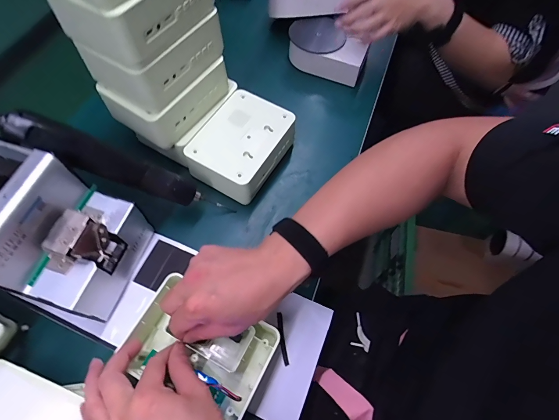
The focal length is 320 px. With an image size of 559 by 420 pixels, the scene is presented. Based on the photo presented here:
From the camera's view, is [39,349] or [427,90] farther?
[427,90]

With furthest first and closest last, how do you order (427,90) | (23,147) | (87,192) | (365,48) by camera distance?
(427,90) > (365,48) > (87,192) > (23,147)

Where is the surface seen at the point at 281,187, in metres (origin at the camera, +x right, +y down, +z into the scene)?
(0.002, -0.033, 0.471)

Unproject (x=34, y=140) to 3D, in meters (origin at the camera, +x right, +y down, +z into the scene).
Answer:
(-0.248, -0.070, 0.325)

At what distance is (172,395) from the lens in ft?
0.885

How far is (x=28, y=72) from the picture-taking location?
583 millimetres

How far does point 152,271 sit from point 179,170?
0.491 feet

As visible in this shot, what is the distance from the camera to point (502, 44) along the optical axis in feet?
1.760

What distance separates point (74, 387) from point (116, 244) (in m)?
0.156

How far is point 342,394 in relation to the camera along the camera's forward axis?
408 millimetres

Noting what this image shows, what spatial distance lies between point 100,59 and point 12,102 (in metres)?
0.389

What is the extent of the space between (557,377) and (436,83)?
0.654 metres

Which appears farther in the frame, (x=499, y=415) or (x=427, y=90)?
(x=427, y=90)

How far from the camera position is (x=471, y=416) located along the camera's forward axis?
318 millimetres

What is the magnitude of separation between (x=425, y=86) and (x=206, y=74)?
0.574 metres

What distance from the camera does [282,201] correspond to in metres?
0.460

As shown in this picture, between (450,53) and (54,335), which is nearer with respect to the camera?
(54,335)

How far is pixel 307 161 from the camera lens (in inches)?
19.44

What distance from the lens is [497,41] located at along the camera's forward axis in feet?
1.759

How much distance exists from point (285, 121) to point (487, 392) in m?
0.391

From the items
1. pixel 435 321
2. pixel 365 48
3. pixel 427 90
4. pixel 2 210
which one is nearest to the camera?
pixel 2 210

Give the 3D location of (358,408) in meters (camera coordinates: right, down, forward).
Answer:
(0.097, 0.244, 0.396)

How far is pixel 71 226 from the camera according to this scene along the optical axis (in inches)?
12.66
